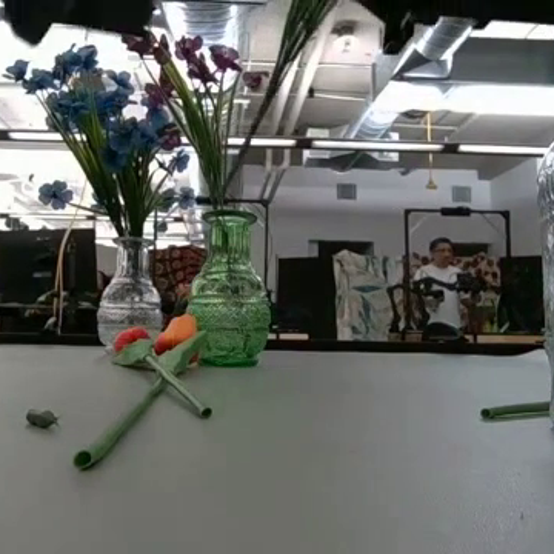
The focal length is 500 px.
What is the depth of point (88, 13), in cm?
33.2
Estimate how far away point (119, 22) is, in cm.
33.4
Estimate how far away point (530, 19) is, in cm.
40.7
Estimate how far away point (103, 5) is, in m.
0.33
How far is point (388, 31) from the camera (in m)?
0.49
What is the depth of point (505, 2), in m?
0.39
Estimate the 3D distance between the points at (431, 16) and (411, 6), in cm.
2.3
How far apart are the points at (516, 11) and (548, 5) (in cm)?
2.2
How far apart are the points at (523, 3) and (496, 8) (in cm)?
1.9
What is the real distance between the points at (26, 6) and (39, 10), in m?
0.06
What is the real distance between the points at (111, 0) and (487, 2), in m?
0.29
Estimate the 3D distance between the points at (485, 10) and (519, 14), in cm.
2.8
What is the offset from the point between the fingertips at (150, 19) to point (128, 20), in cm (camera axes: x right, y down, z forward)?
-1.6, -0.4, 0.9
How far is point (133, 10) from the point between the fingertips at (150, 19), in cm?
1.9
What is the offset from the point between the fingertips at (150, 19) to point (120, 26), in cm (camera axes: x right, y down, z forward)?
-2.1, 0.1, 0.8
